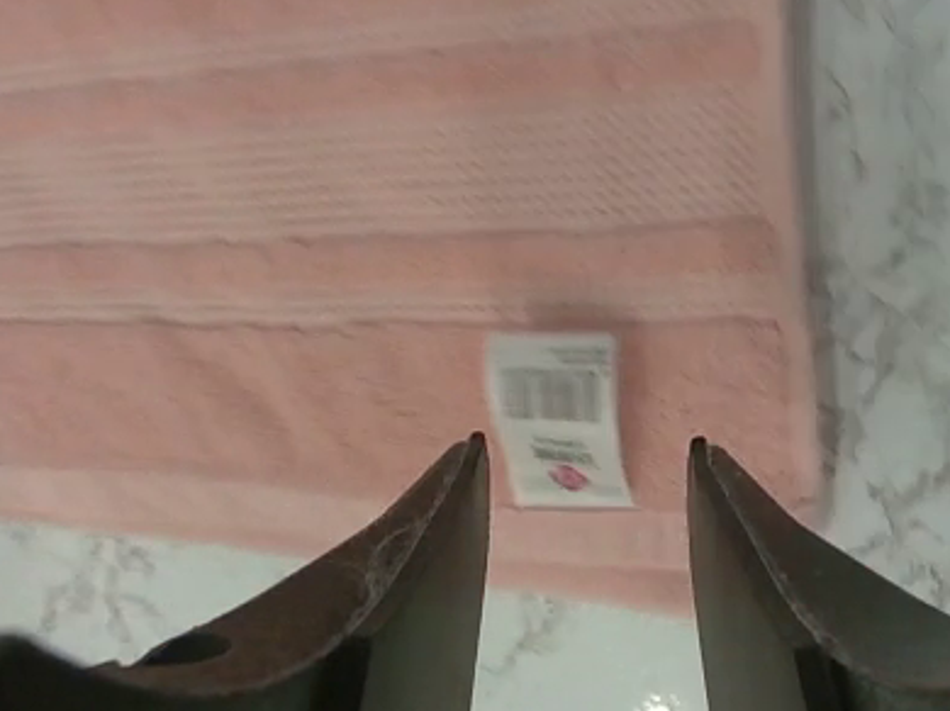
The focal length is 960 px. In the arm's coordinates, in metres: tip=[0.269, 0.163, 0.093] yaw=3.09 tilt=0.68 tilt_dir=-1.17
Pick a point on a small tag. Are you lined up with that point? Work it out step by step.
Small tag: pixel (549, 381)
Spot straight below the gripper: (700, 339)
Offset right in the picture ≈ -0.033 m
Offset up in the picture ≈ -0.011 m
Picture right, in the arm's axes = (cos(yaw), sin(yaw)) = (cos(3.09), sin(3.09)) = (-0.999, 0.052)
Picture up, in the arm's axes = (-sin(yaw), cos(yaw)) = (-0.052, -0.999)
Move = offset right × picture right + offset up × picture up = -0.033 × (-0.999, 0.052) + (-0.011) × (-0.052, -0.999) = (0.034, 0.009) m
Goal = tip + move = (0.269, 0.163) + (0.034, 0.009) = (0.303, 0.172) m
Length of the move = √(0.034² + 0.009²) = 0.035 m
Lined up (within 0.02 m)? 0.035 ≥ 0.02, so no
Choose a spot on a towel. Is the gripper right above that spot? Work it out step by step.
Towel: pixel (264, 76)
Spot straight below the gripper: (700, 339)
Offset right in the picture ≈ -0.115 m
Offset up in the picture ≈ 0.059 m
Picture right, in the arm's axes = (cos(yaw), sin(yaw)) = (cos(3.09), sin(3.09)) = (-0.999, 0.052)
Picture up, in the arm's axes = (-sin(yaw), cos(yaw)) = (-0.052, -0.999)
Move = offset right × picture right + offset up × picture up = -0.115 × (-0.999, 0.052) + 0.059 × (-0.052, -0.999) = (0.112, -0.065) m
Goal = tip + move = (0.269, 0.163) + (0.112, -0.065) = (0.381, 0.098) m
Length of the move = √(0.112² + (-0.065)²) = 0.129 m
Lined up (within 0.02 m)? 0.129 ≥ 0.02, so no
